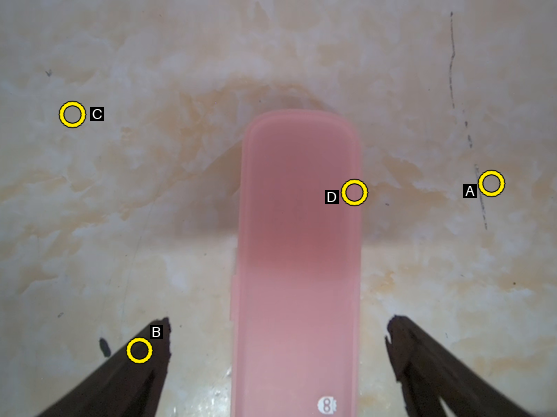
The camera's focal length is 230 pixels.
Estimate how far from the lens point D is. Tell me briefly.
16.4 centimetres, roughly.
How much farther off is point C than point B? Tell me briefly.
Point C is 8.4 centimetres farther back.
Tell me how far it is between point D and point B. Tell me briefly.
Somewhere around 14.3 centimetres.
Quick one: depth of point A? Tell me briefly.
I'd estimate 16.7 centimetres.
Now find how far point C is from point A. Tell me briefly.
They're about 29.9 centimetres apart.
